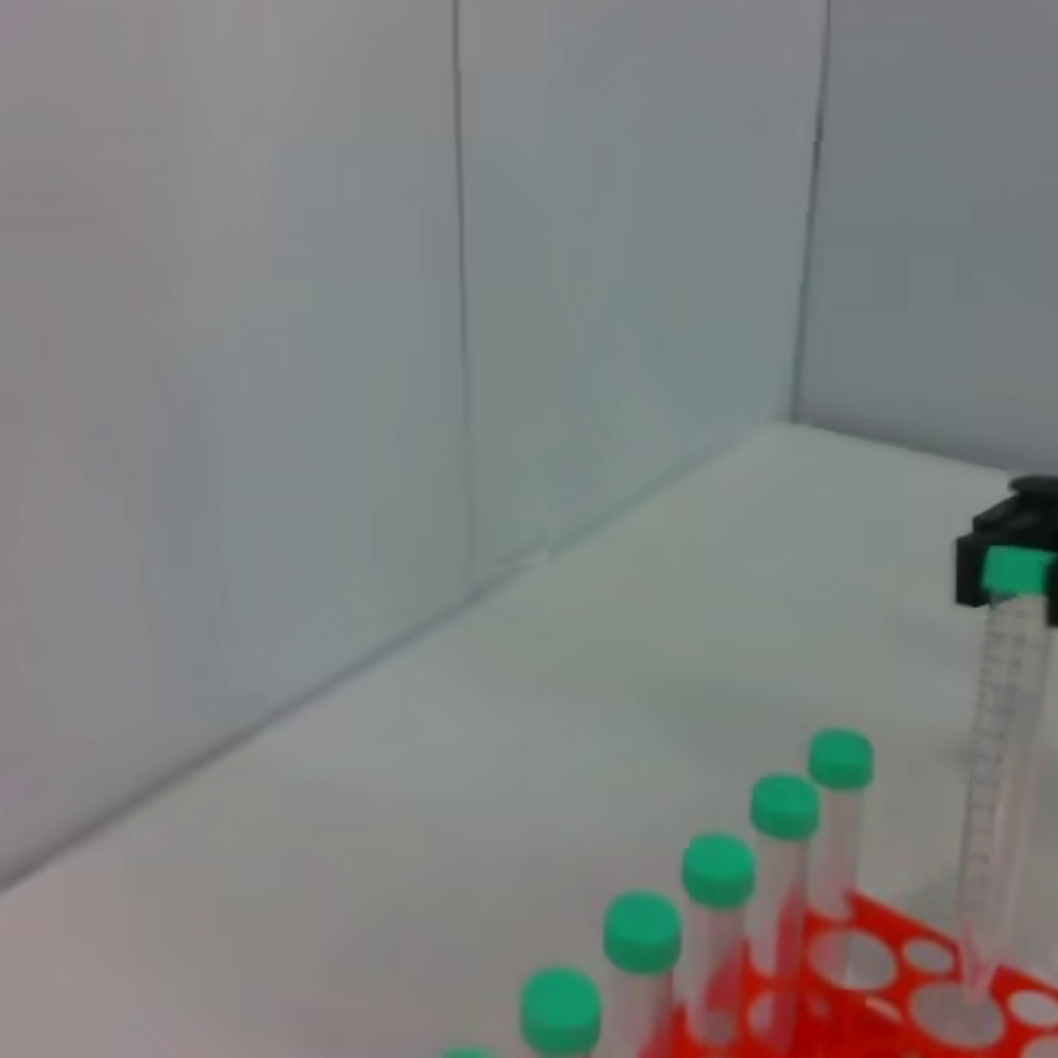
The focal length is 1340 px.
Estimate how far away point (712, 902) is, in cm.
39.4
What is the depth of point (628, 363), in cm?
82.0
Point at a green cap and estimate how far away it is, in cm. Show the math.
Location: (643, 922)
Endpoints: (642, 893), (642, 975)
Size in the image = 975 - 893 = 82 px
Actual size ~ 2.2 cm
Distance from the camera = focal length * actual size / size in the image = 1340 * 2.2 / 82 = 36.0 cm
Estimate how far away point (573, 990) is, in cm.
34.4
